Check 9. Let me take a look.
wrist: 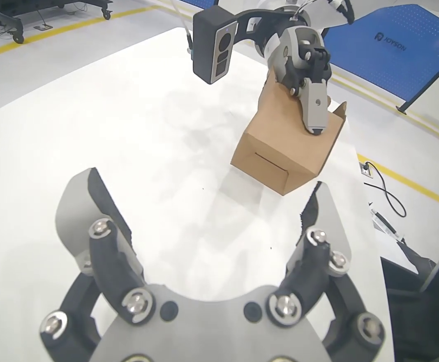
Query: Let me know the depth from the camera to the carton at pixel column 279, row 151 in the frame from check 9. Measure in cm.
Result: About 18.4 cm
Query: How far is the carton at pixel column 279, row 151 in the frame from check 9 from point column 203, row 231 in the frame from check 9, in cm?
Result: About 12.6 cm
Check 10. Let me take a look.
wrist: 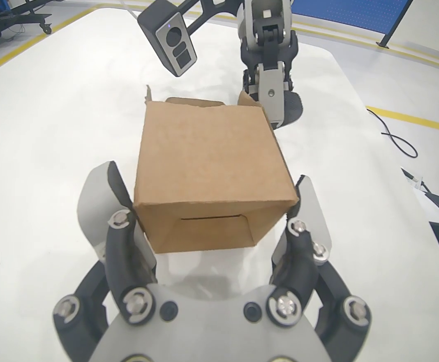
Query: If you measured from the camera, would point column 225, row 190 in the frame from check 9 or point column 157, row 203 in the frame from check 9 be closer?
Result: Point column 157, row 203 in the frame from check 9
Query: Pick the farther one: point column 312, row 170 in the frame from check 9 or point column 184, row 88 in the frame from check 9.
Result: Point column 184, row 88 in the frame from check 9
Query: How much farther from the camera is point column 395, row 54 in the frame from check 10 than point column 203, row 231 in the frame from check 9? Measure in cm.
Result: 207.2 cm
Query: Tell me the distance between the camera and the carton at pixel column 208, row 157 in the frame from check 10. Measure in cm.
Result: About 10.8 cm
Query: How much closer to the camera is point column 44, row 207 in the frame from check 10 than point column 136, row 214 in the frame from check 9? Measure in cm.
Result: 6.5 cm
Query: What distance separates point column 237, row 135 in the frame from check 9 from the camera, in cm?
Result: About 36.4 cm
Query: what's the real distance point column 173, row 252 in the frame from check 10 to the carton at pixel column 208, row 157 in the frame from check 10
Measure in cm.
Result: About 8.5 cm
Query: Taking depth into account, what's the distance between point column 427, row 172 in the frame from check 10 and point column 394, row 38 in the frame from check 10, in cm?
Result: About 237.6 cm
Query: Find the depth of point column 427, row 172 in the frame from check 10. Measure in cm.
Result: About 113.5 cm
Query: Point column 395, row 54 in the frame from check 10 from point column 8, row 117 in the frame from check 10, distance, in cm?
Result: About 358.7 cm
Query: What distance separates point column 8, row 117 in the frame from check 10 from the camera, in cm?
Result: About 20.3 cm
